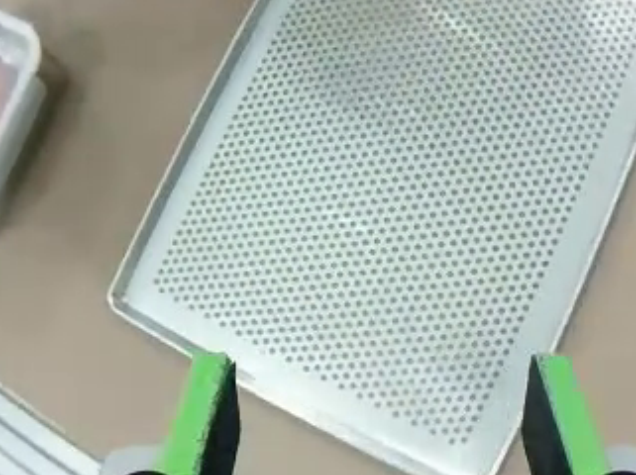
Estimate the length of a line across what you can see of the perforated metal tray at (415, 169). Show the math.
True size ≈ 31.0 cm
Opposite edges: (220, 66), (599, 247)
Size in the image = √((599 - 220)² + (247 - 66)²) = 420 px
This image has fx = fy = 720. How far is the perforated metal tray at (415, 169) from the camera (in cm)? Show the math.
Distance from the camera = focal length × true size / size in the image = 720 × 31.0 / 420 = 53.1 cm
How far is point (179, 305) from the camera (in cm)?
51.0
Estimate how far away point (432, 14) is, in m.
0.526
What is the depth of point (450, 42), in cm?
51.9
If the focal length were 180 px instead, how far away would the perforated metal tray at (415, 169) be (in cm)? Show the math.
Distance from the camera = focal length × true size / size in the image = 180 × 31.0 / 420 = 13.3 cm
